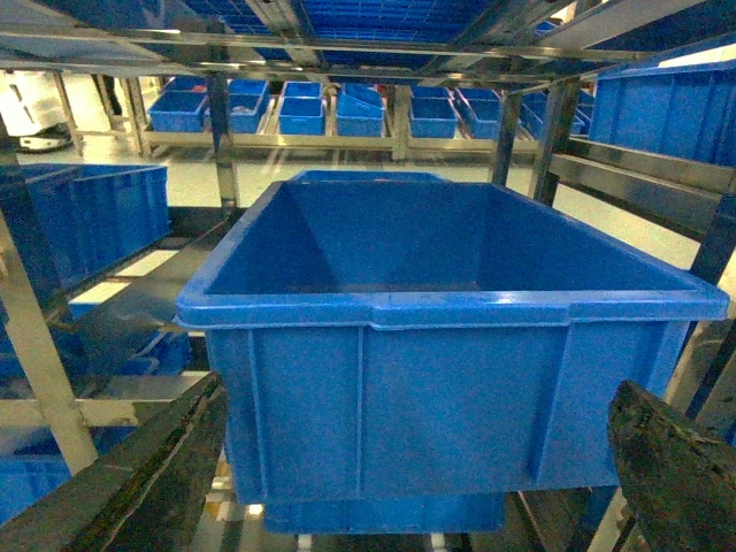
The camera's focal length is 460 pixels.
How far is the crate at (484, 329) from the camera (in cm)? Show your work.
Actual size ~ 31.0 cm
Edge pixels: (208, 341), (690, 321)
Size in the image = sqrt((690 - 208)**2 + (341 - 321)**2) = 482 px
Distance = focal length * actual size / size in the image = 460 * 31.0 / 482 = 29.6 cm
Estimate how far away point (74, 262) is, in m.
0.718
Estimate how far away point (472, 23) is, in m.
0.567
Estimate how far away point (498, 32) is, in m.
0.547
